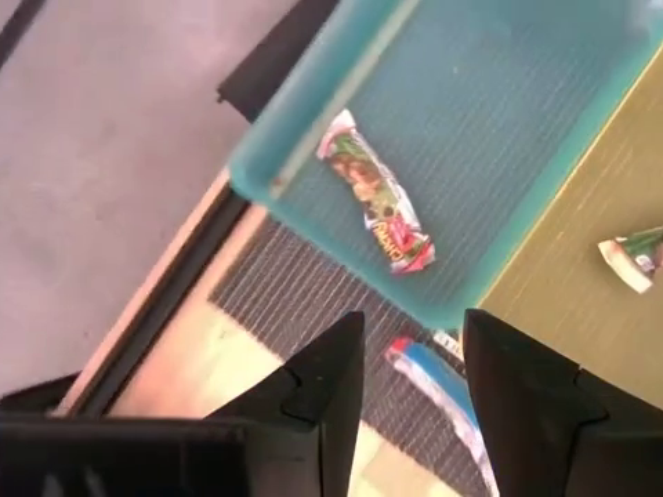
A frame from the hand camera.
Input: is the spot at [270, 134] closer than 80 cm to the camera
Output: yes
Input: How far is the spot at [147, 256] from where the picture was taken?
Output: 120.0 cm
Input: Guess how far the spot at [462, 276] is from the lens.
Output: 33.4 cm
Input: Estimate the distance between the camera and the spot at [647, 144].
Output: 32.8 cm
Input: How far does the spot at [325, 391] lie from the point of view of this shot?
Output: 6.6 cm
